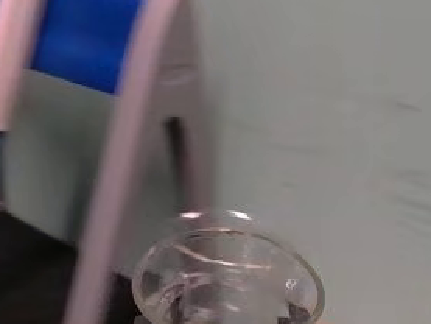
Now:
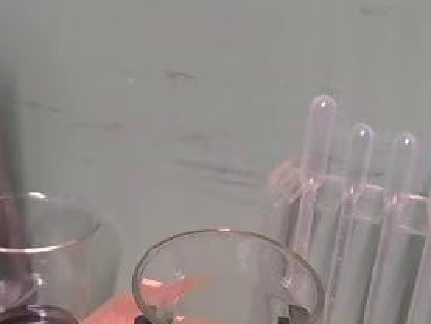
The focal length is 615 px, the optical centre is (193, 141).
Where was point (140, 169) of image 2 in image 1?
[349, 202]
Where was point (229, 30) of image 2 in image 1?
out of view
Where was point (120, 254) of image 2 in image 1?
hidden
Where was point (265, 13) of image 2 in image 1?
out of view
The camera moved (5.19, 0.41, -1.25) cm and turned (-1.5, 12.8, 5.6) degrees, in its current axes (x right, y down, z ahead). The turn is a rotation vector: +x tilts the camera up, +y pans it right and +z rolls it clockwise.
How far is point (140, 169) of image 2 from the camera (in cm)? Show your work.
Match in image 1: (349, 202)
Lens distortion: small
With the camera's turn undone = (349, 202) rotated by (1.5, -12.8, -5.6) degrees = (213, 176)
Shift in x = 213 − 140 = 73 px
Pixels from centre = 213 − 193 = 20 px
Depth = (focal length × move right − pixels from centre × move ahead) / shift = (615 × 5.19 − 20 × (-1.25)) / 73 = (3191.85 − (-25)) / 73 = 3216.85 / 73 = 44.1 cm
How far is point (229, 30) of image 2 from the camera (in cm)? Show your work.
Match in image 1: out of view, so can't triangulate
Estimated depth ≈ 38.9 cm
